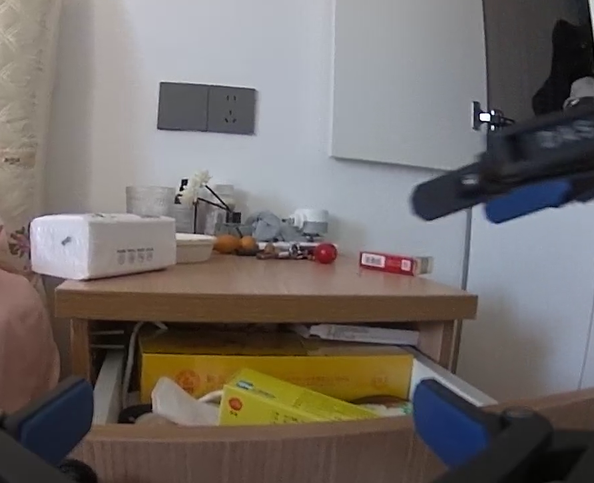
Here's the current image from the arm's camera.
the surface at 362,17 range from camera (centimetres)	88.8
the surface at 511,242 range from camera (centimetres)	88.1
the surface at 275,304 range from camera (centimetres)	42.3
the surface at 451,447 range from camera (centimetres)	11.1
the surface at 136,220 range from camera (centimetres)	47.8
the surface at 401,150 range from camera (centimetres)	93.5
